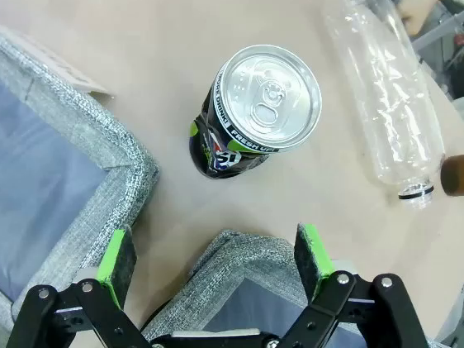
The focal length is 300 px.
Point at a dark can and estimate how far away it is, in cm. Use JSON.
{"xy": [262, 106], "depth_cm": 13.9}
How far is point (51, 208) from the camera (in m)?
0.233
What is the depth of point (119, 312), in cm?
7.9
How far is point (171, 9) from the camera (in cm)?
27.3
